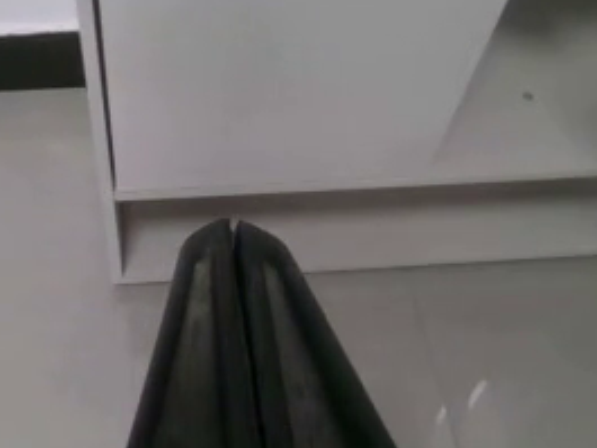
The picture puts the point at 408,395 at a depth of 0.57 meters.
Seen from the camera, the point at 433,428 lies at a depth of 0.56 meters.
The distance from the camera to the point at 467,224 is 0.65 meters.
